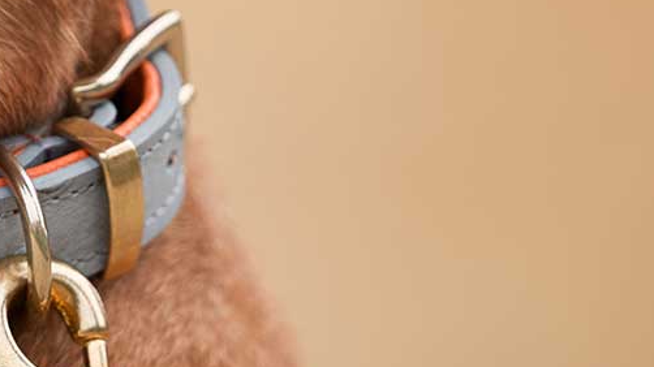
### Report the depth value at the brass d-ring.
610mm

